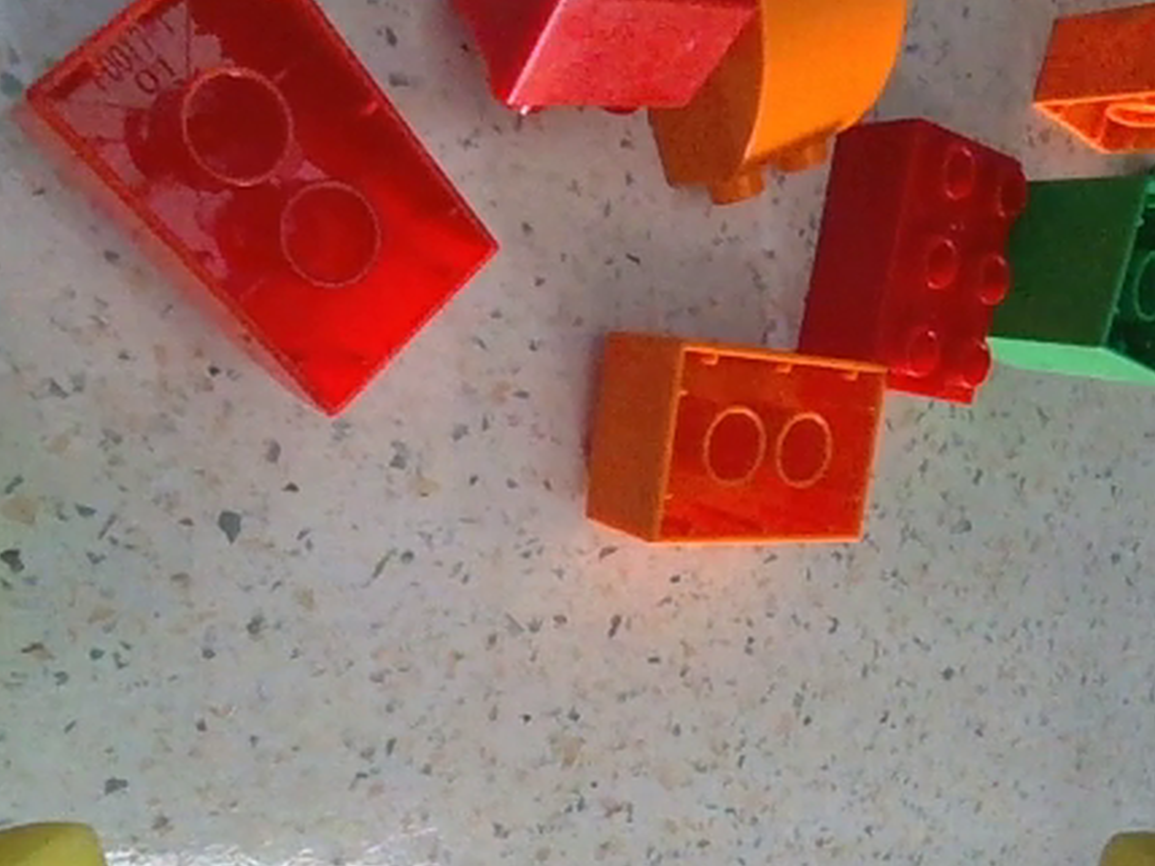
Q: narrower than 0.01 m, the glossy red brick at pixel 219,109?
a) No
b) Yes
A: a) No
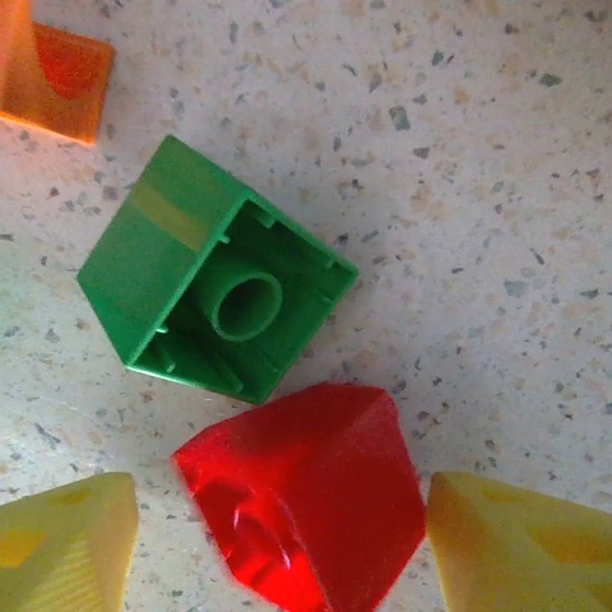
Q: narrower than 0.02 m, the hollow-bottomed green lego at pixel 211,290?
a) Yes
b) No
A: b) No
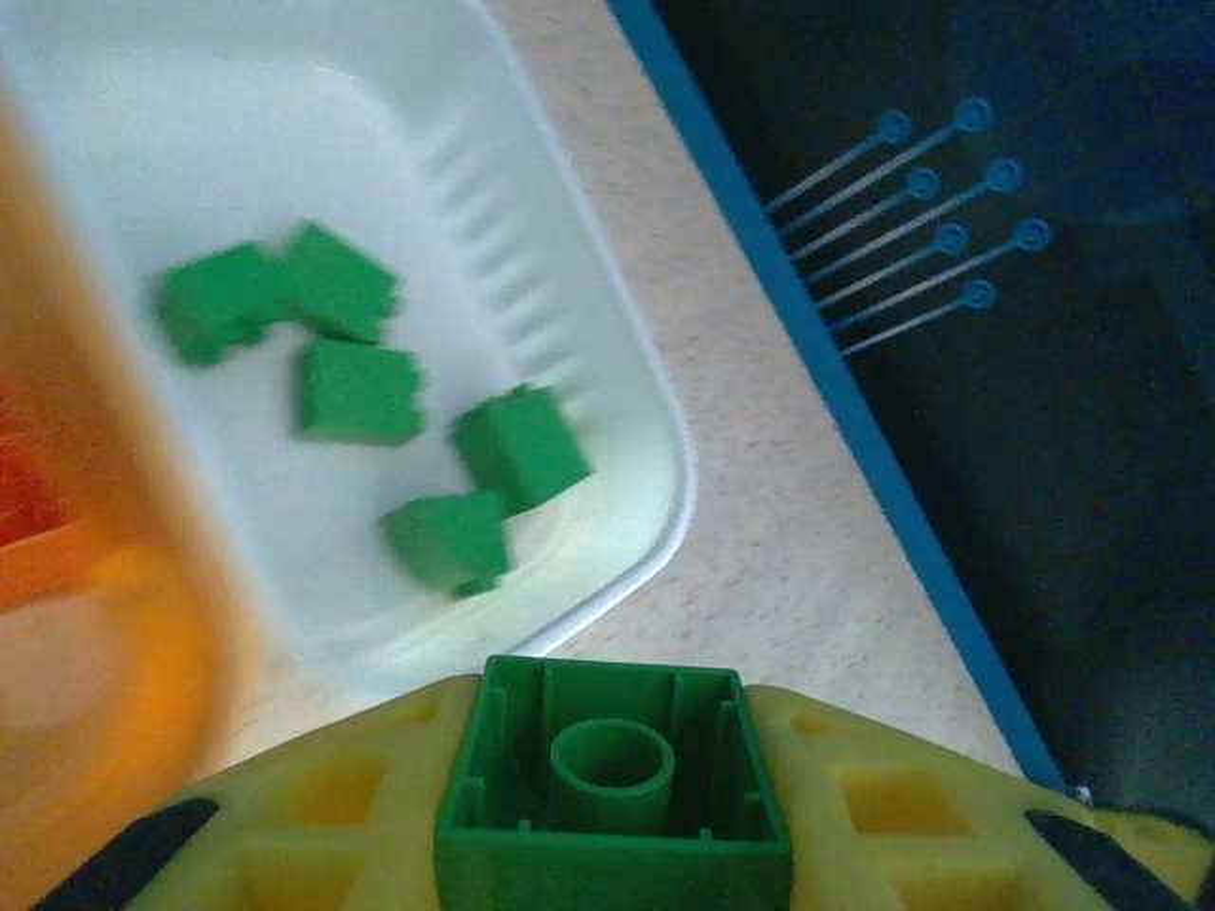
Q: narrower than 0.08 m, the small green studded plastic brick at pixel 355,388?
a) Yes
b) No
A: a) Yes
